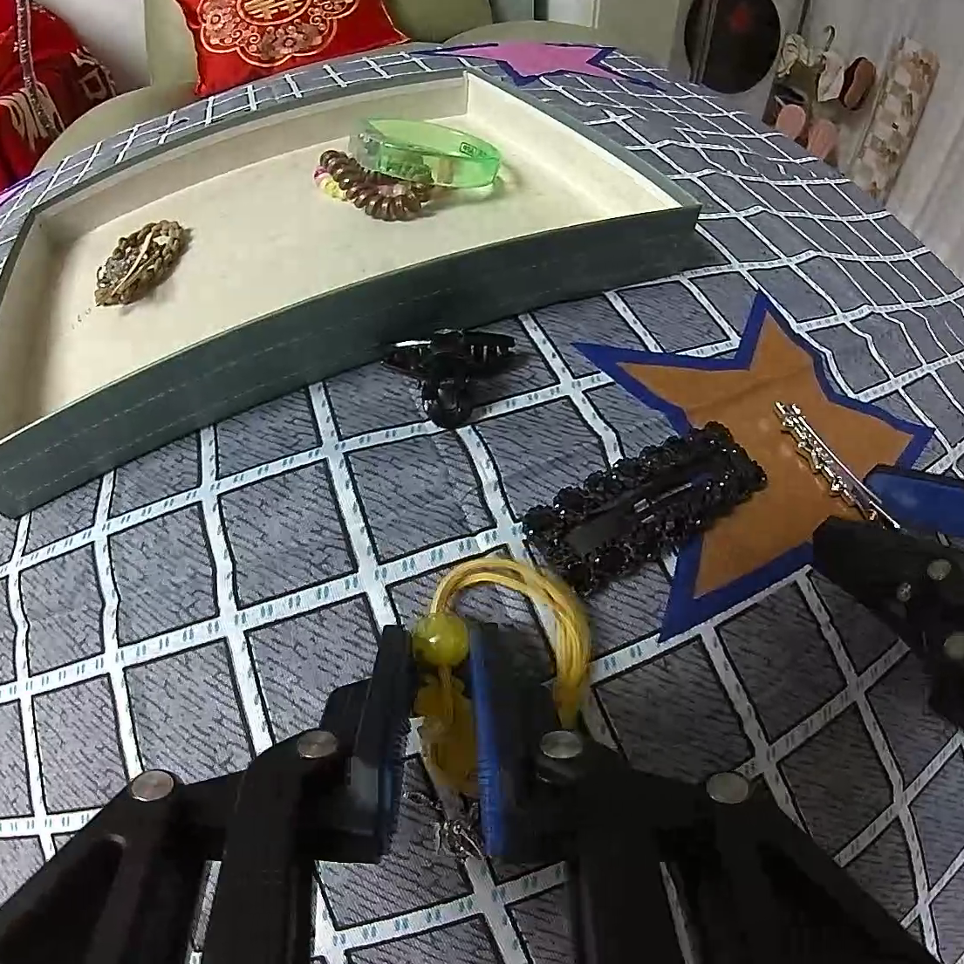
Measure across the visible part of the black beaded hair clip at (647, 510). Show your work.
True span ≈ 2.8 cm
Opposite edges: (623, 460), (668, 551)
Apparent span = √((668 - 623)² + (551 - 460)²) = 102 px
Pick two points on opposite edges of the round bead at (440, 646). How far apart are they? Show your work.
True span ≈ 1.3 cm
Opposite edges: (440, 611), (440, 667)
Apparent span = 667 - 611 = 56 px
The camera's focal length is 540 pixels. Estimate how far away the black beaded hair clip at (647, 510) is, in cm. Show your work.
Distance = focal length · true span / apparent span = 540 · 2.8 / 102 = 14.8 cm
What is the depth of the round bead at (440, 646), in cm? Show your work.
Distance = focal length · true span / apparent span = 540 · 1.3 / 56 = 12.5 cm
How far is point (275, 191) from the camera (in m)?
0.239
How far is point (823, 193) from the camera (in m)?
0.268
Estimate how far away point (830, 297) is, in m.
0.200
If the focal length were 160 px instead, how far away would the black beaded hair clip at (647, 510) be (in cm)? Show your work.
Distance = focal length · true span / apparent span = 160 · 2.8 / 102 = 4.4 cm
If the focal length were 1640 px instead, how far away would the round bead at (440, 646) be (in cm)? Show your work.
Distance = focal length · true span / apparent span = 1640 · 1.3 / 56 = 38.1 cm
